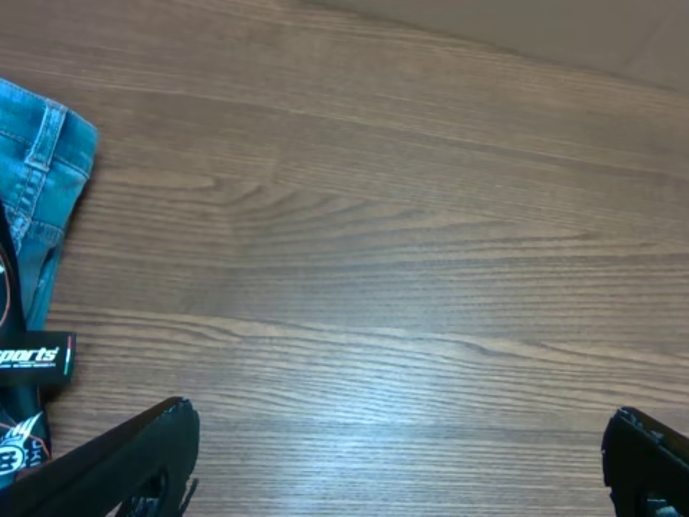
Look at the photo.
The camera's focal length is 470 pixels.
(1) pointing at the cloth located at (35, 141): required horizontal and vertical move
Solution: 241 mm to the left; 9 mm up
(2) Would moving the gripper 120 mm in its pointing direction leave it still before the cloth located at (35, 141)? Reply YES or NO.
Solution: YES
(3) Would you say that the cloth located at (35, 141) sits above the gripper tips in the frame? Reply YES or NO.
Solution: YES
